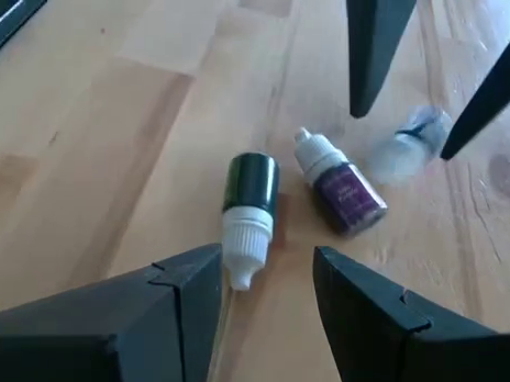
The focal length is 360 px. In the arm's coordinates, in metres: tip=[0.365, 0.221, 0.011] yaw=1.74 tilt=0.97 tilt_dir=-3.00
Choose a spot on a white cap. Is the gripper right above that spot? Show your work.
White cap: at (247, 221)
Spot straight below the gripper: (264, 284)
Offset right in the picture ≈ -0.007 m
Offset up in the picture ≈ 0.015 m
Picture right, in the arm's axes = (cos(yaw), sin(yaw)) = (cos(1.74), sin(1.74)) = (-0.168, 0.986)
Picture up, in the arm's axes = (-sin(yaw), cos(yaw)) = (-0.986, -0.168)
Move = offset right * picture right + offset up * picture up = -0.007 * (-0.168, 0.986) + 0.015 * (-0.986, -0.168) = (-0.014, -0.009) m
Goal = tip + move = (0.365, 0.221) + (-0.014, -0.009) = (0.351, 0.212) m
Length of the move = sqrt((-0.014)^2 + (-0.009)^2) = 0.017 m
Lined up (within 0.02 m)? 0.017 < 0.02, so yes
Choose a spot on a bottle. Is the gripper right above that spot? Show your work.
Bottle: at (350, 202)
Spot straight below the gripper: (264, 284)
Offset right in the picture ≈ 0.030 m
Offset up in the picture ≈ 0.026 m
Picture right, in the arm's axes = (cos(yaw), sin(yaw)) = (cos(1.74), sin(1.74)) = (-0.168, 0.986)
Picture up, in the arm's axes = (-sin(yaw), cos(yaw)) = (-0.986, -0.168)
Move = offset right * picture right + offset up * picture up = 0.030 * (-0.168, 0.986) + 0.026 * (-0.986, -0.168) = (-0.031, 0.025) m
Goal = tip + move = (0.365, 0.221) + (-0.031, 0.025) = (0.334, 0.246) m
Length of the move = sqrt((-0.031)^2 + 0.025^2) = 0.040 m
Lined up (within 0.02 m)? 0.040 >= 0.02, so no
